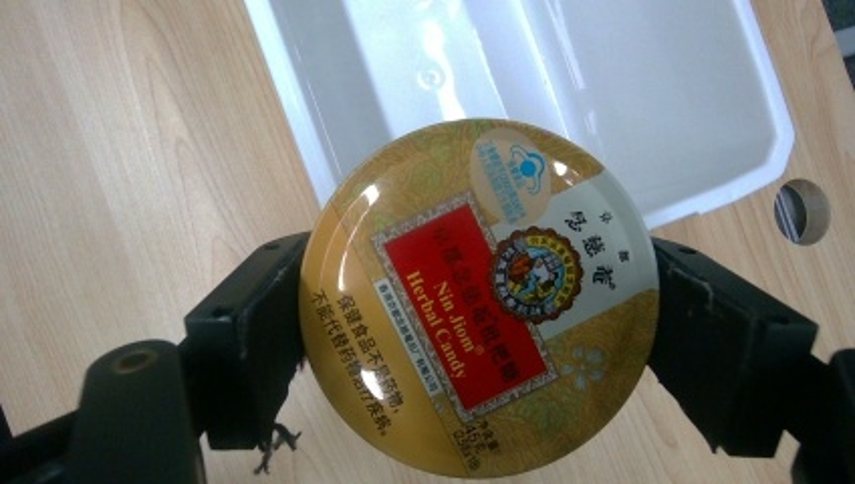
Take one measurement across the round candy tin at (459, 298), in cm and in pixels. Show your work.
Real span ≈ 6.6 cm
Opposite edges: (301, 298), (656, 298)
Apparent span = 656 - 301 = 355 px
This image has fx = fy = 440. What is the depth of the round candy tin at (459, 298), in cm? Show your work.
Depth = focal length × real span / apparent span = 440 × 6.6 / 355 = 8.2 cm
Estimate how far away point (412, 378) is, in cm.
8.0
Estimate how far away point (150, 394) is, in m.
0.06
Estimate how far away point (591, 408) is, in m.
0.08
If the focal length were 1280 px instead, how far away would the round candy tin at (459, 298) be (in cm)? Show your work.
Depth = focal length × real span / apparent span = 1280 × 6.6 / 355 = 23.8 cm
